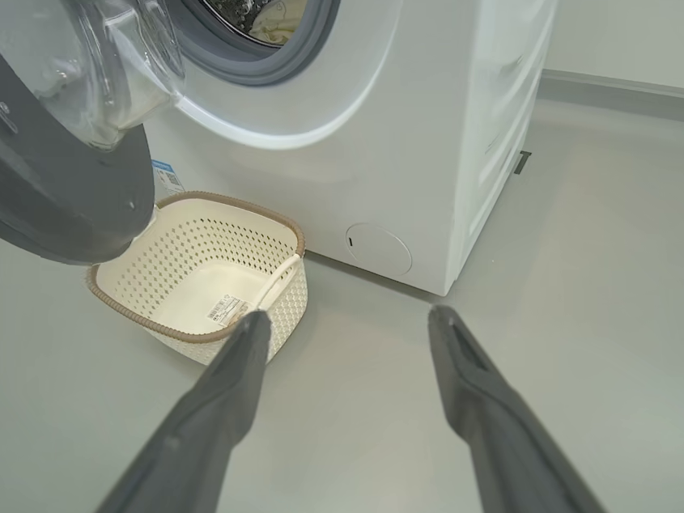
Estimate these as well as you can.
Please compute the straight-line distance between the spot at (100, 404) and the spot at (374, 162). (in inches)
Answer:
20.3 inches or so.
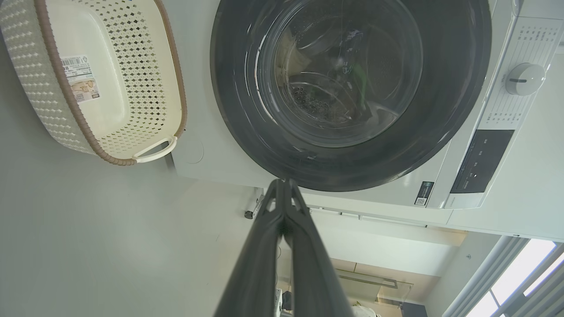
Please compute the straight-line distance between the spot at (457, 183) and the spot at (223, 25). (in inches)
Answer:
21.5 inches or so.
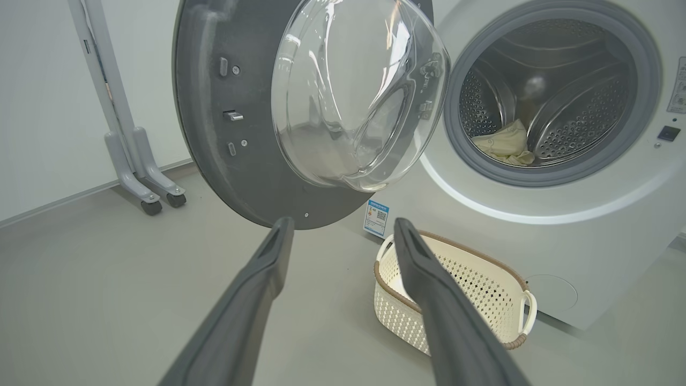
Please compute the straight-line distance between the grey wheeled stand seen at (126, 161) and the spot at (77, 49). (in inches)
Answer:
13.2 inches or so.
